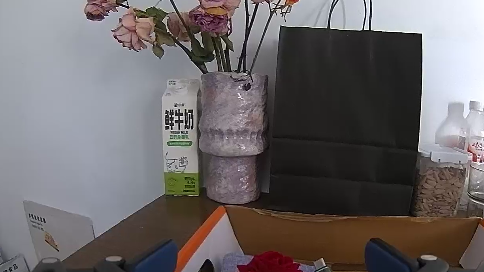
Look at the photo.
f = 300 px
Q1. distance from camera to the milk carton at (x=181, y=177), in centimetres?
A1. 57.8 centimetres

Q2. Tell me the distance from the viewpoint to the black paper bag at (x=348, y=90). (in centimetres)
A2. 47.8 centimetres

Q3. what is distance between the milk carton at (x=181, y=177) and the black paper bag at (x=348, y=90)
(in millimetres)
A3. 362 millimetres

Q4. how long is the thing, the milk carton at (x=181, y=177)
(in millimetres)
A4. 235 millimetres

